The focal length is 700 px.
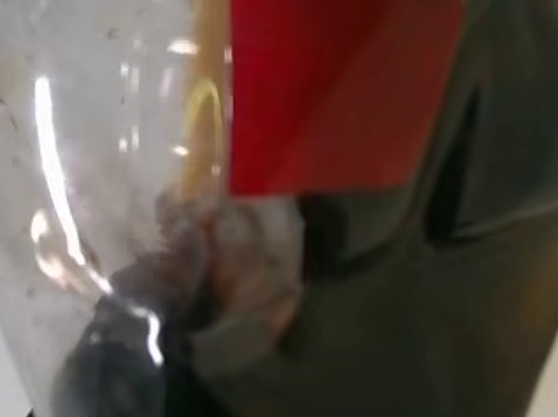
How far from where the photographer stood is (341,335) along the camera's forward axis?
0.259 ft

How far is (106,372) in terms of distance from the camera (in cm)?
5.0

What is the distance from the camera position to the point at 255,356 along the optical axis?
54 mm

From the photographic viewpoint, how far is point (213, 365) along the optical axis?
0.049 m
